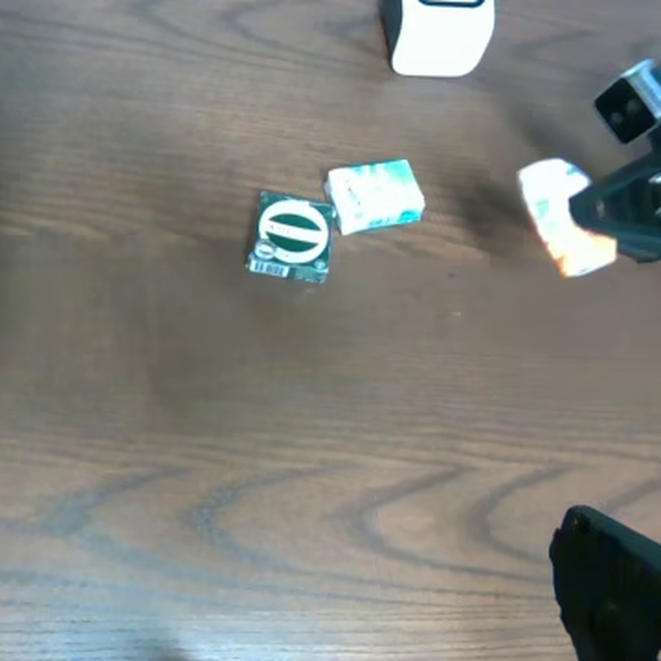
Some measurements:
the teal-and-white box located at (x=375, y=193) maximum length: 7.5cm
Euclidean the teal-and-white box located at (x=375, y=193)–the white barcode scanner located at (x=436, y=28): 17.9cm
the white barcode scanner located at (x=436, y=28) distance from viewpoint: 53.7cm
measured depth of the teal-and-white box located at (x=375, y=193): 49.3cm
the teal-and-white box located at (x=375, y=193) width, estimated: 5.3cm
